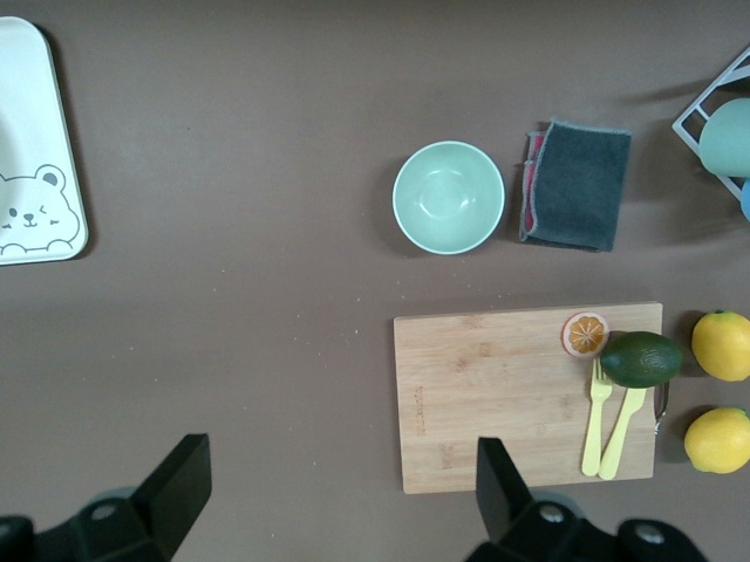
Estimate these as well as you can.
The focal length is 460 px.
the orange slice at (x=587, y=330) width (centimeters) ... 5.6
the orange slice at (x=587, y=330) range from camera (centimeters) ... 55.1
